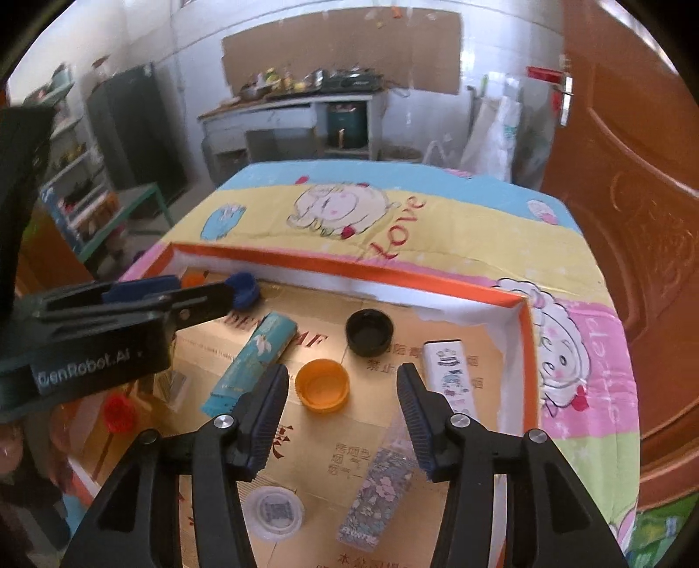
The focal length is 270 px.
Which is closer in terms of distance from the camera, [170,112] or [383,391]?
[383,391]

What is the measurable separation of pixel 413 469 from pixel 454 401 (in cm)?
4.3

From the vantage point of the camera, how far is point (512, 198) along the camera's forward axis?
296 millimetres

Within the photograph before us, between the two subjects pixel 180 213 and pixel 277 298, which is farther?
pixel 180 213

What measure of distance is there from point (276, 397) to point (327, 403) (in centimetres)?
5.1

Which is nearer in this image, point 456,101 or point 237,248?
point 237,248

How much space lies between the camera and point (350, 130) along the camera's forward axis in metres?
1.367

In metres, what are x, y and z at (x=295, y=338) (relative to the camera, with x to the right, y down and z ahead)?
(-0.032, 0.026, 0.176)

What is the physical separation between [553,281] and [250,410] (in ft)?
0.857

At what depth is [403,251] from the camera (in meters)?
0.229

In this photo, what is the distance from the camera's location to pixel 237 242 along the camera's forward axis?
0.852 feet

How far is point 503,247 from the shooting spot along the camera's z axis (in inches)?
9.05

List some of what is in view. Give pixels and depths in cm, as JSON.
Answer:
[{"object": "black cap", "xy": [369, 331], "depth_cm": 16.7}, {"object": "floral lighter", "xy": [380, 490], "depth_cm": 9.7}, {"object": "shallow orange-rimmed box", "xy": [522, 306], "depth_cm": 14.5}, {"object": "orange cap", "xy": [322, 386], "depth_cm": 14.8}, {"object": "white lighter", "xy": [450, 376], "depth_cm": 13.8}]

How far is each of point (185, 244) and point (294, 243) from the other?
104mm

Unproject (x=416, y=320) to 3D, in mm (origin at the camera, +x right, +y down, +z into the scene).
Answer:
(48, 15, 177)

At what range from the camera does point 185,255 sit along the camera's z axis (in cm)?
22.2

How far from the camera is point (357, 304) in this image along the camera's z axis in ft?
0.621

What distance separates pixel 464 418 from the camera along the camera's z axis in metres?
0.074
